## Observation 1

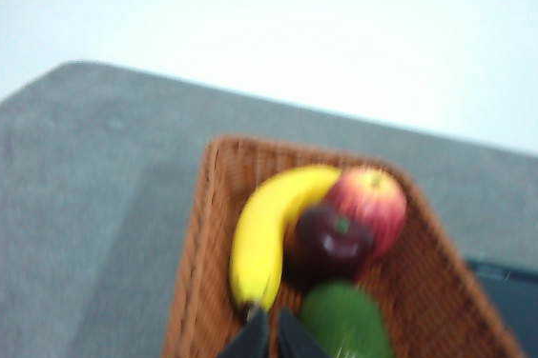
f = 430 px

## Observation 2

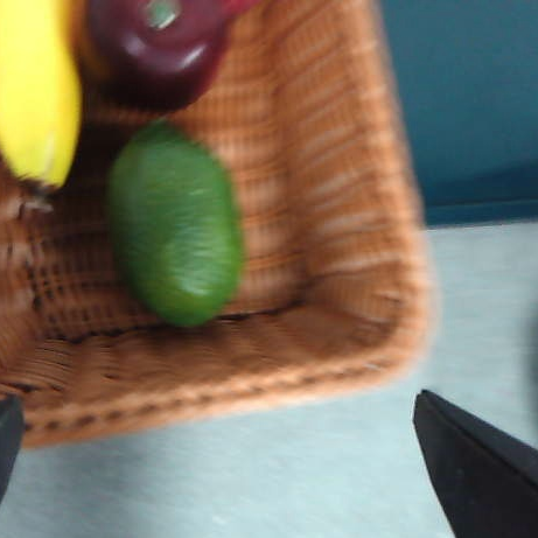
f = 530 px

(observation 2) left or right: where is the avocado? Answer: Left
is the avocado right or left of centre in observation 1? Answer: Right
